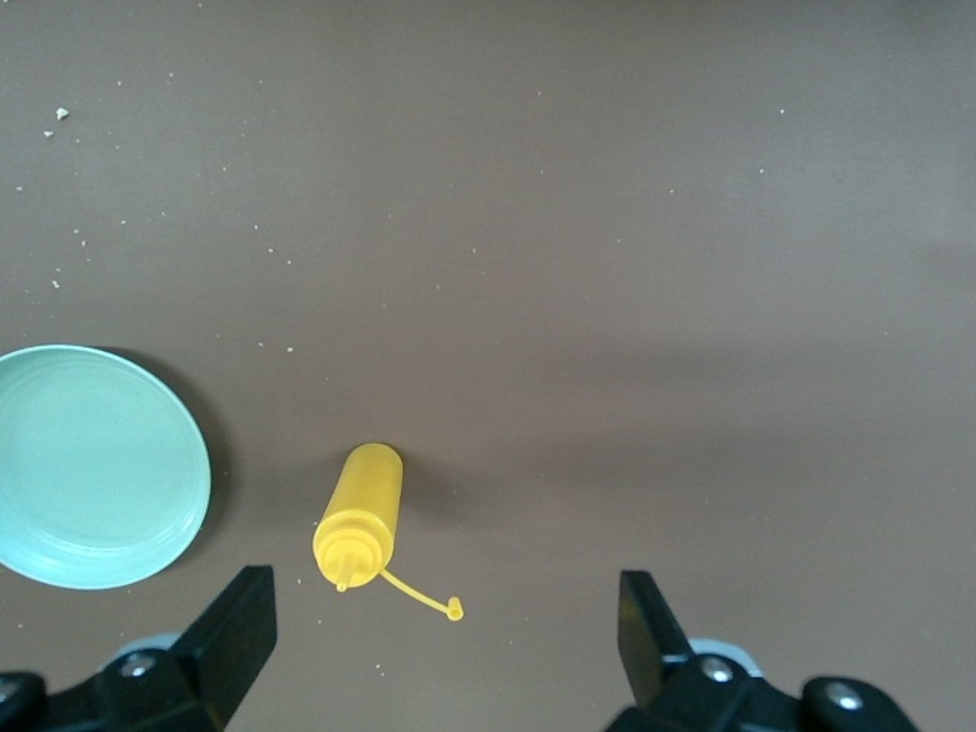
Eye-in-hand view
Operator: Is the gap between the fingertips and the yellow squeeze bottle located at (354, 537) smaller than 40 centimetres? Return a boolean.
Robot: true
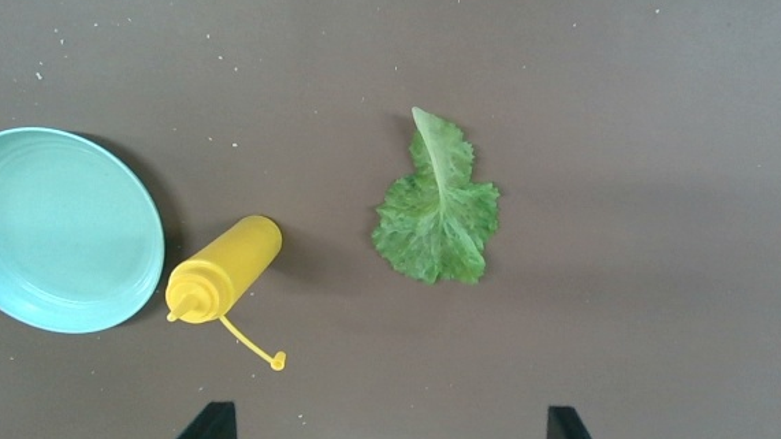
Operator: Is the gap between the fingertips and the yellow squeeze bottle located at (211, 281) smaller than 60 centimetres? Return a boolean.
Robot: true
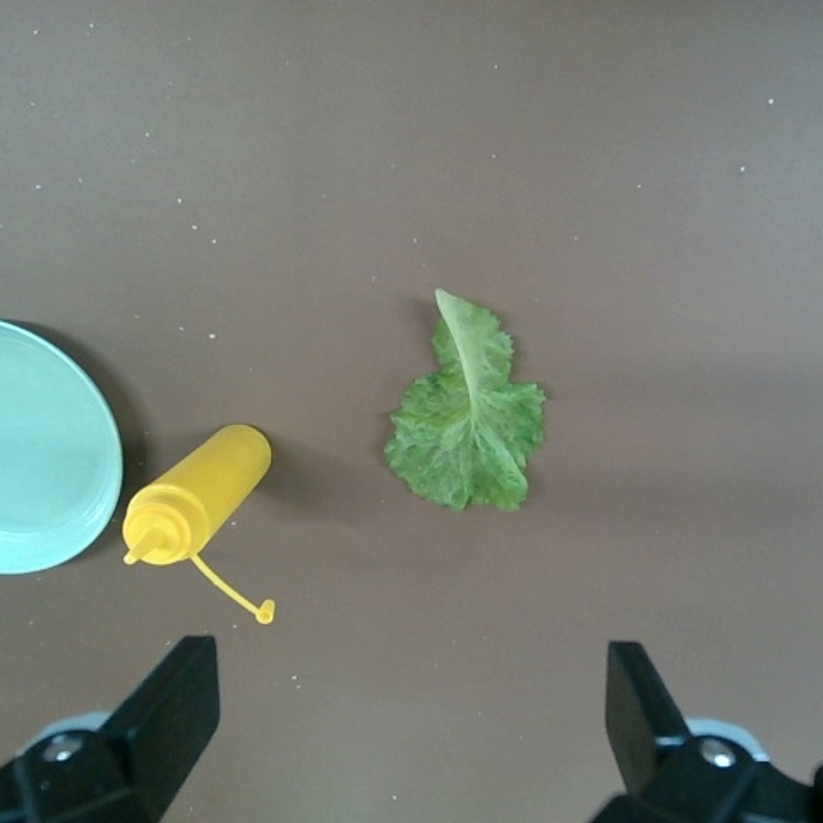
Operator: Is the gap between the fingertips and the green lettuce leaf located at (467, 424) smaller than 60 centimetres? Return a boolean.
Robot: true
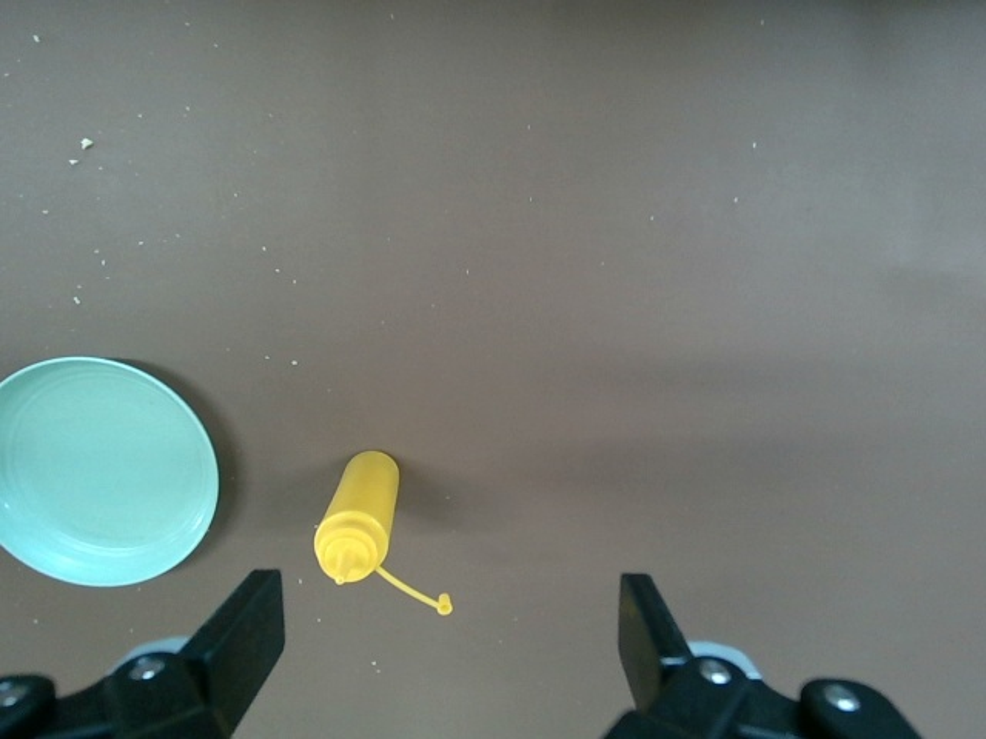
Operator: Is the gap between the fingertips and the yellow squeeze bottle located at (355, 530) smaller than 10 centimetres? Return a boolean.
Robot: false
